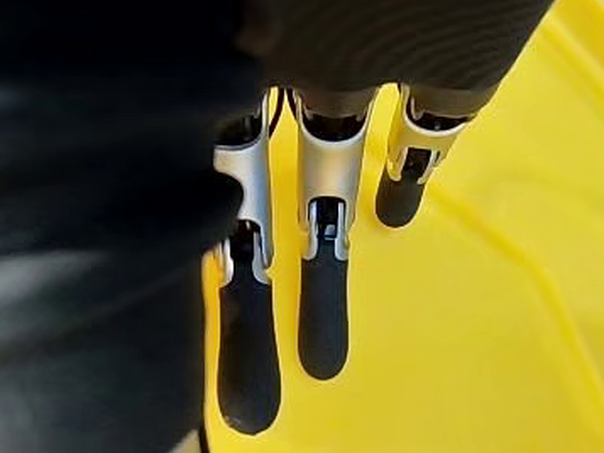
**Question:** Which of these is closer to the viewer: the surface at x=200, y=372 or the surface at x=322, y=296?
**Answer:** The closer one is the surface at x=200, y=372.

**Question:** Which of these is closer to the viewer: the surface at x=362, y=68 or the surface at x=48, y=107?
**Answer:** The closer one is the surface at x=48, y=107.

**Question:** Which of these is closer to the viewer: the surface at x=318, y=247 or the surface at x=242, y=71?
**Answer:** The closer one is the surface at x=242, y=71.

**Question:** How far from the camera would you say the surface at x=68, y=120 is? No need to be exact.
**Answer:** About 4 cm from the camera.

